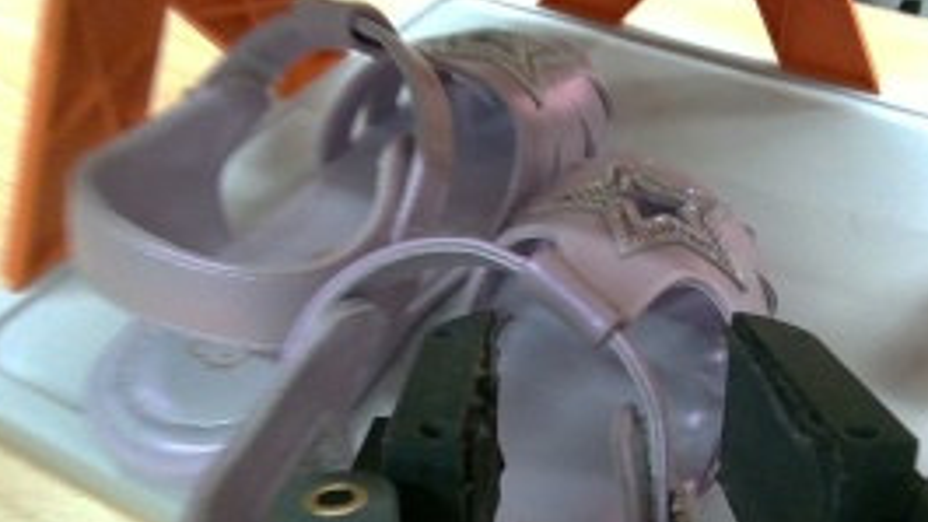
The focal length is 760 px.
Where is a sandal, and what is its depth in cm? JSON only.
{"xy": [471, 110], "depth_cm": 19.6}
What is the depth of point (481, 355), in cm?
9.0
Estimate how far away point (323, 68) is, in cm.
27.6
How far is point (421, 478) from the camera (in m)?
0.071
